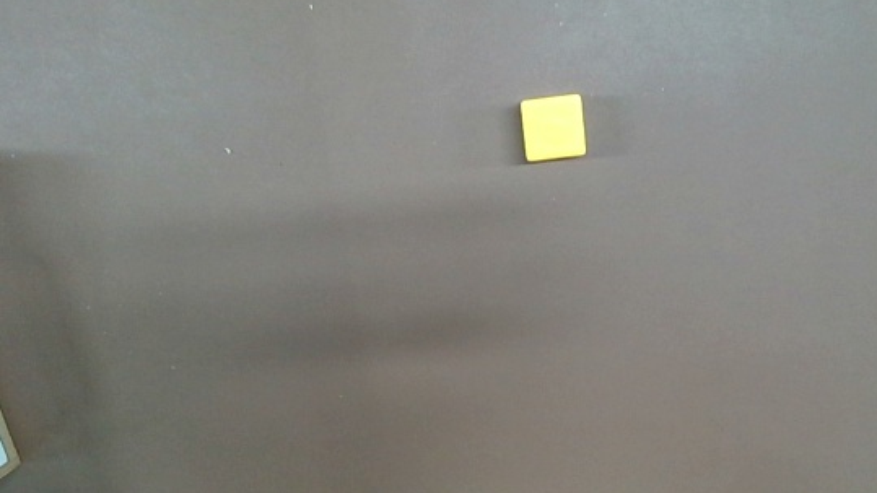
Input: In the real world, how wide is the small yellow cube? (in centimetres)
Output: 5 centimeters.
